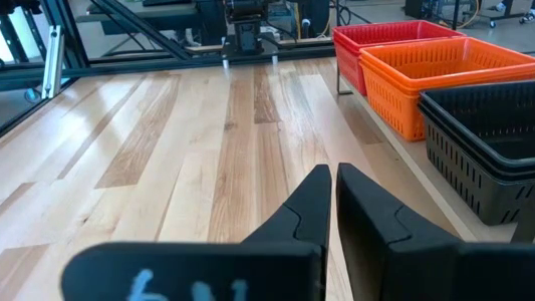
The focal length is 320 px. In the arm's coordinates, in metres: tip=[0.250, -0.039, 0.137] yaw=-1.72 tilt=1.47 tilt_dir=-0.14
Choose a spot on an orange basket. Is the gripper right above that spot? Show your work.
Orange basket: at (444, 63)
Where the gripper would land: below the image
Gap right in the image ≈ 0.180 m
Gap up in the image ≈ 0.342 m
Image right, in the arm's axes = (cos(yaw), sin(yaw)) = (cos(-1.72), sin(-1.72)) = (-0.149, -0.989)
Image up, in the arm's axes = (-sin(yaw), cos(yaw)) = (0.989, -0.149)
Move = gap right * image right + gap up * image up = 0.180 * (-0.149, -0.989) + 0.342 * (0.989, -0.149) = (0.311, -0.229) m
New position = tip + move = (0.250, -0.039) + (0.311, -0.229) = (0.561, -0.268) m
Length of the move = sqrt(0.311^2 + (-0.229)^2) = 0.386 m
Lined up (within 0.02 m)? 0.386 >= 0.02, so no
